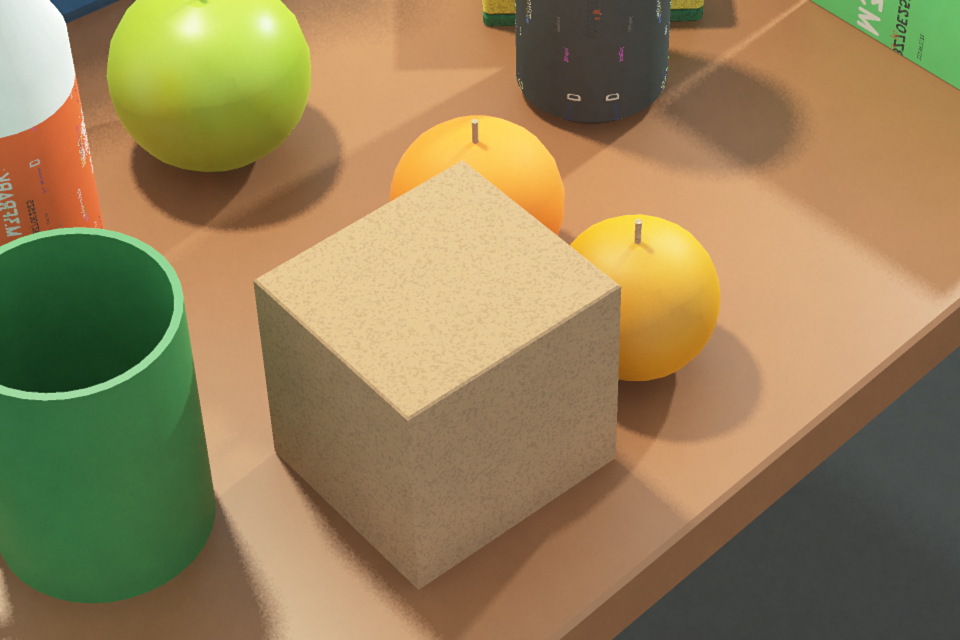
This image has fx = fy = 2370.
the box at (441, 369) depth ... 77.1 cm
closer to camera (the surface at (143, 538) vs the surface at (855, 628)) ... the surface at (143, 538)
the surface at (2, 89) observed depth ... 80.6 cm
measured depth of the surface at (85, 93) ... 100.8 cm
